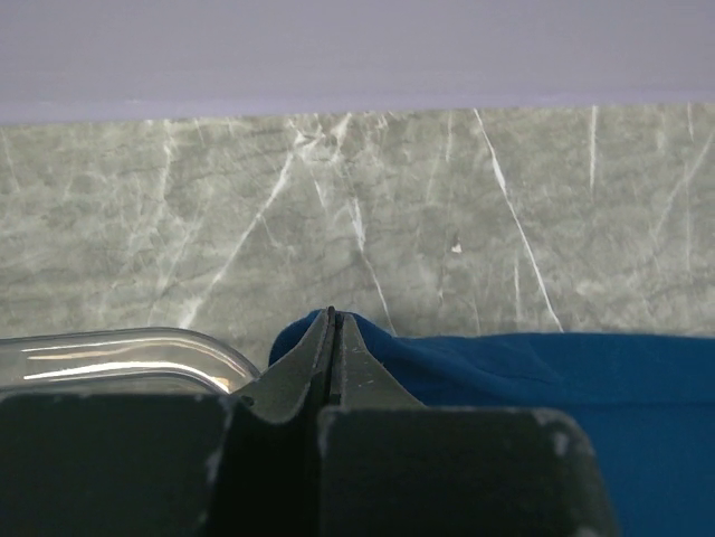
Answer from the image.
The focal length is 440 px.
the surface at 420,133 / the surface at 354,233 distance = 3.2in
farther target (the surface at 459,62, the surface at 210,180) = the surface at 459,62
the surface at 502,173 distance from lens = 11.0in
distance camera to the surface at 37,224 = 8.9in
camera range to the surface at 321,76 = 10.5in
